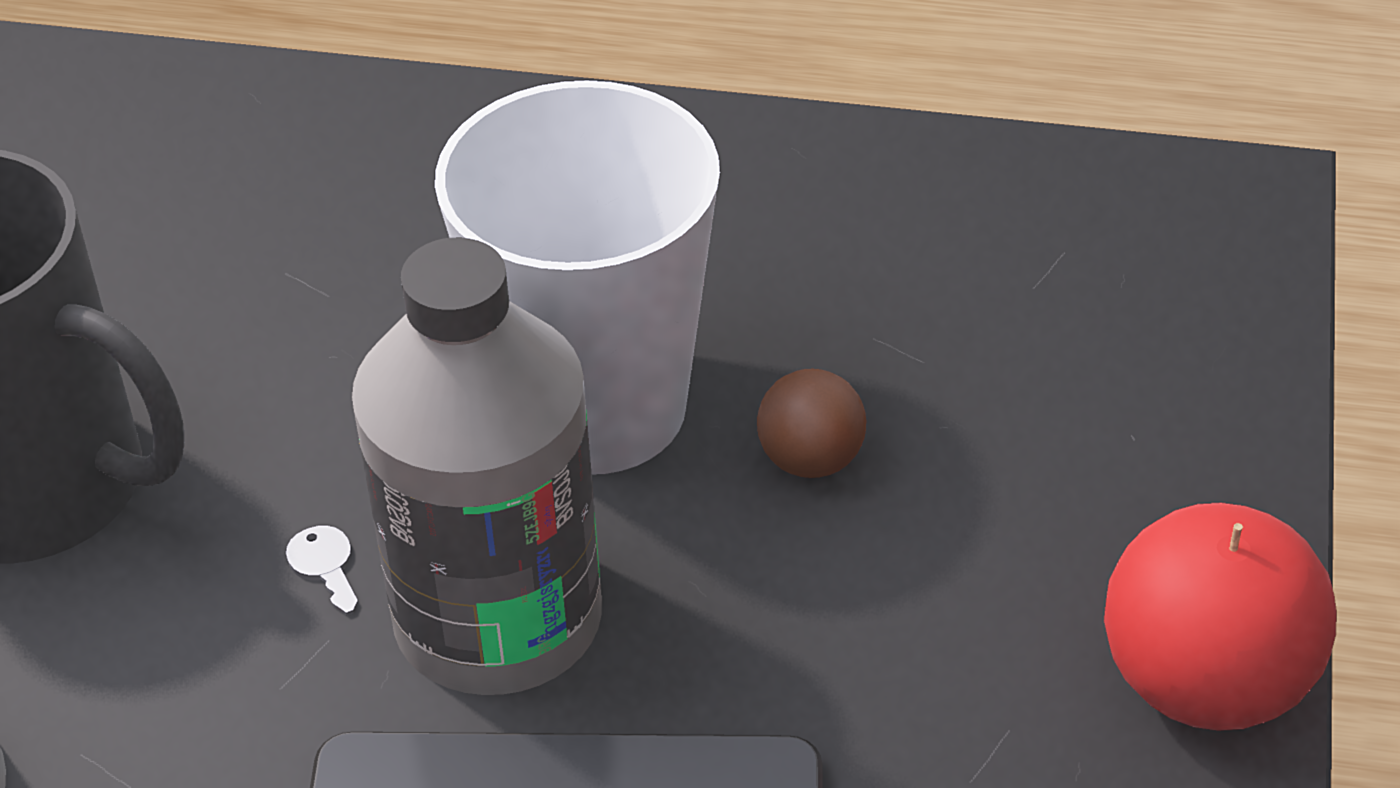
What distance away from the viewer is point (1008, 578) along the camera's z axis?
826 mm

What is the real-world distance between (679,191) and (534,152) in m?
0.051

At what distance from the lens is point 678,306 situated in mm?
811

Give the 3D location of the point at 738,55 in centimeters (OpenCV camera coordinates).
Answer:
(3.1, -27.1, 199.6)

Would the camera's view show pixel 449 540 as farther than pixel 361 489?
No

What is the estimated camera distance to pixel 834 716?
2.587 feet

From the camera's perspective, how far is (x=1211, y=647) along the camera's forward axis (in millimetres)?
738

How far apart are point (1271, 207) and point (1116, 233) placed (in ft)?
0.203

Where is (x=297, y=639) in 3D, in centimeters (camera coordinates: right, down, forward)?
(-13.2, 8.0, 81.5)

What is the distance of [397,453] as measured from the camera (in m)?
0.724

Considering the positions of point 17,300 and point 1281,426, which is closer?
point 17,300

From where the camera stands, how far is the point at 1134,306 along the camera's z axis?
0.913 m

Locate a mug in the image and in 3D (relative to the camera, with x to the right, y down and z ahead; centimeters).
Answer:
(66, 380), at (-20.4, -0.4, 80.0)

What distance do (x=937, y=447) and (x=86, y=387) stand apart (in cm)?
28.9

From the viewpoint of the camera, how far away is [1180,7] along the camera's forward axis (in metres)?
2.025

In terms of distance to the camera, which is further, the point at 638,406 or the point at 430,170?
the point at 430,170

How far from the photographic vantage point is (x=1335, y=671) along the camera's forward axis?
1559 millimetres

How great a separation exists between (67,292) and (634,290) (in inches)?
7.04

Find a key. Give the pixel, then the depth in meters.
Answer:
[324,563], 0.833 meters
